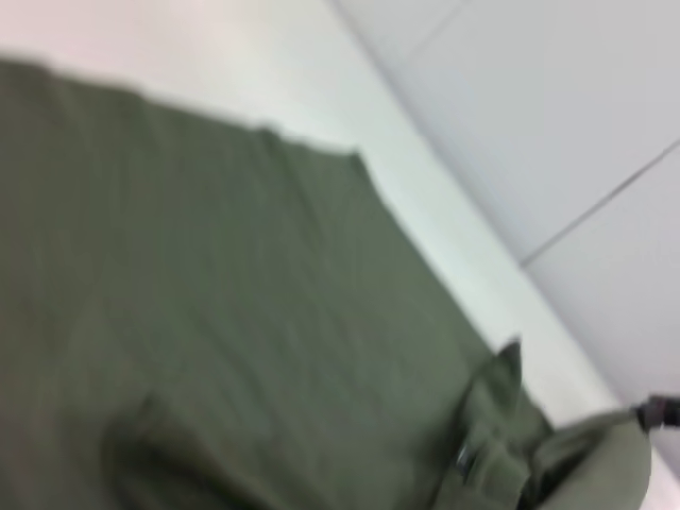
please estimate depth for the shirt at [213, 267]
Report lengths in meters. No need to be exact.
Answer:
roughly 0.37 meters
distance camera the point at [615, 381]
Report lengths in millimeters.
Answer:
roughly 948 millimeters
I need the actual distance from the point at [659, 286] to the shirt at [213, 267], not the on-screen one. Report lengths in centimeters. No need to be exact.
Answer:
roughly 76 centimeters
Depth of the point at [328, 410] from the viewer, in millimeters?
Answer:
roughly 360 millimeters
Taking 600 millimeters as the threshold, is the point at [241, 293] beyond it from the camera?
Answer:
no
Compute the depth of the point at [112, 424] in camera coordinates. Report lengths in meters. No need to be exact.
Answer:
roughly 0.25 meters
